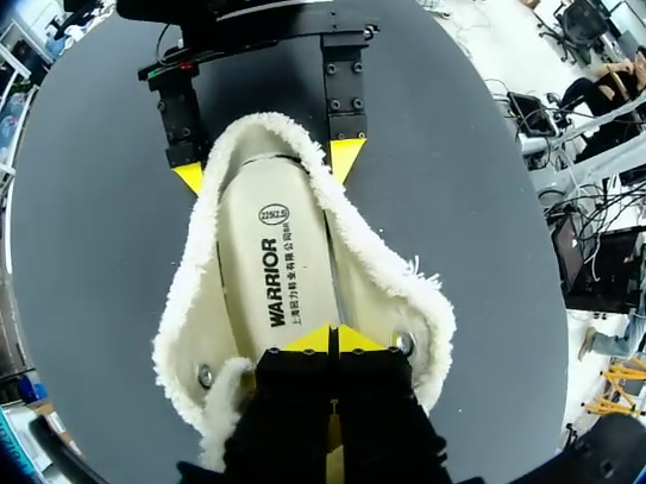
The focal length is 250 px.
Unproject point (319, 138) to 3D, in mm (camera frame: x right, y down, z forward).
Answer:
(-3, -74, 170)

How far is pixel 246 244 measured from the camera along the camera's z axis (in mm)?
135

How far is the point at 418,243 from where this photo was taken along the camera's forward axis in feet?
0.545

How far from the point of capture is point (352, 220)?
0.109 meters

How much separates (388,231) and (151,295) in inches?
7.13

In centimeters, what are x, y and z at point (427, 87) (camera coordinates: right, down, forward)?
(9.2, -13.8, 17.9)

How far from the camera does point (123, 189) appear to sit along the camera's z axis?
0.528ft

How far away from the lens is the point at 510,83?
1.081 m

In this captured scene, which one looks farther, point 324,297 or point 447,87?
point 447,87

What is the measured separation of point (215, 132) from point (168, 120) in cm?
5.8

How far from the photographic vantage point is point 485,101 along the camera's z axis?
181mm

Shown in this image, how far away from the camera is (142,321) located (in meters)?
0.153

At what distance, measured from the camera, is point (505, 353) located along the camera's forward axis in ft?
0.532

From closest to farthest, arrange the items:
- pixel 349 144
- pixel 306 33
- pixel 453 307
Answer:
1. pixel 306 33
2. pixel 349 144
3. pixel 453 307

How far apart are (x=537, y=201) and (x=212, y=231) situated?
0.267 m

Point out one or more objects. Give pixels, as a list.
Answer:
- fleecy collar (192, 301)

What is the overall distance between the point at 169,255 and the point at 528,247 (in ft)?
0.974

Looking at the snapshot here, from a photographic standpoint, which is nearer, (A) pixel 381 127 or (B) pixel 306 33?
(B) pixel 306 33
